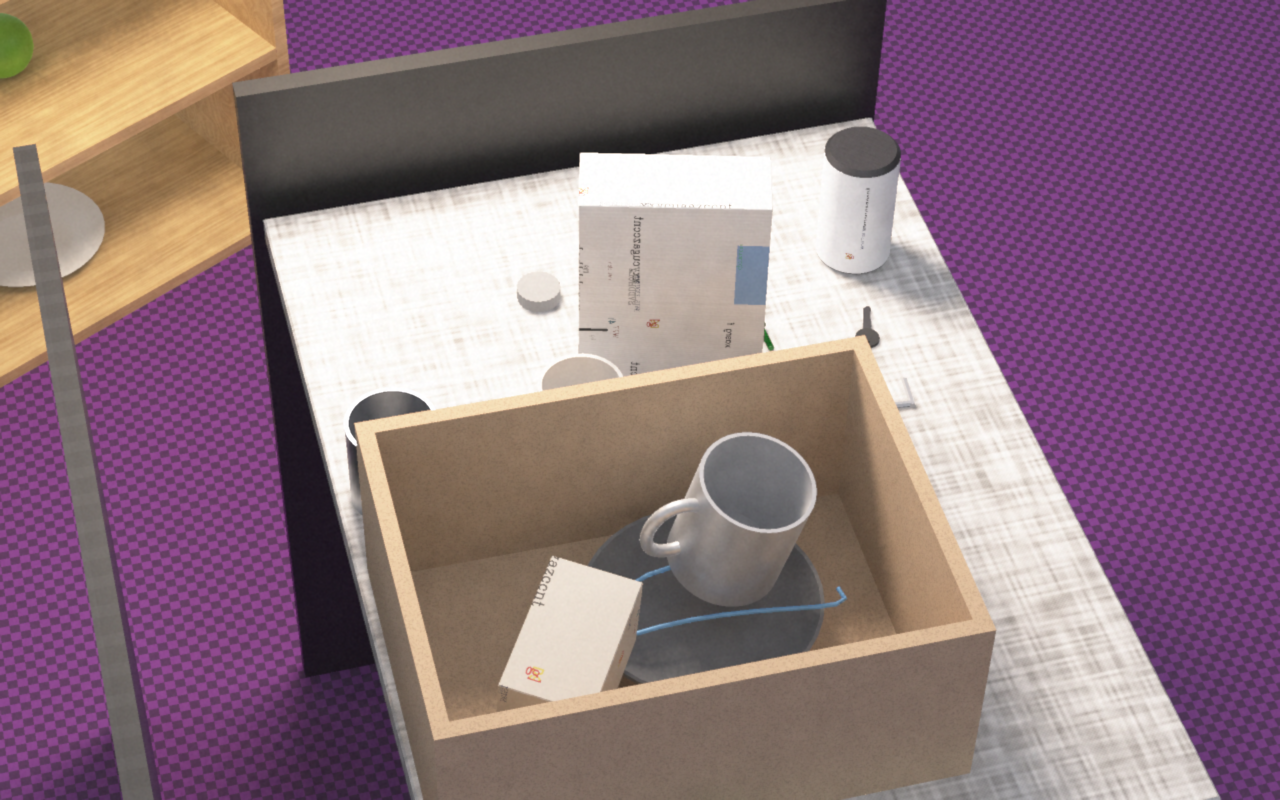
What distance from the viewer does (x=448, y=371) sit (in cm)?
224.9

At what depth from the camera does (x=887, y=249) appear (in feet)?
7.664

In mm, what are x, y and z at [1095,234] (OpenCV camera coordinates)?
(586, -213, 3401)

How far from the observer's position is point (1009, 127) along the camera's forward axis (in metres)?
3.544

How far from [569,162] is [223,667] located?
2.563ft

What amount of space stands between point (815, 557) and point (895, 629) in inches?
3.73

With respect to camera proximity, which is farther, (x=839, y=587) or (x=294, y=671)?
(x=294, y=671)

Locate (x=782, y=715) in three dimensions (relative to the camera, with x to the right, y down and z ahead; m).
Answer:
(0.100, 0.221, 1.856)

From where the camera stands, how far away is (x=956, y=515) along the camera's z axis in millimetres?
2147

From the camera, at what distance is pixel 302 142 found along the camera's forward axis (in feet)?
7.703

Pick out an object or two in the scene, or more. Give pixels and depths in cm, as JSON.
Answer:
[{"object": "mug", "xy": [751, 498], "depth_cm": 203.7}, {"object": "box", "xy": [572, 637], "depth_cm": 189.3}]

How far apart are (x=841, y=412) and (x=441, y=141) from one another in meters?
0.517

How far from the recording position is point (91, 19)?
3222 millimetres

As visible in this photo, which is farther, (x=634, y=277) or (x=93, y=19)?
(x=93, y=19)

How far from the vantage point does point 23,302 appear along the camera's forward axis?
325.6 centimetres

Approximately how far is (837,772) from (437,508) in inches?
14.73

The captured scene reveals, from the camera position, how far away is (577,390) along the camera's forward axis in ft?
6.564

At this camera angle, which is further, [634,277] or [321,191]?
[321,191]
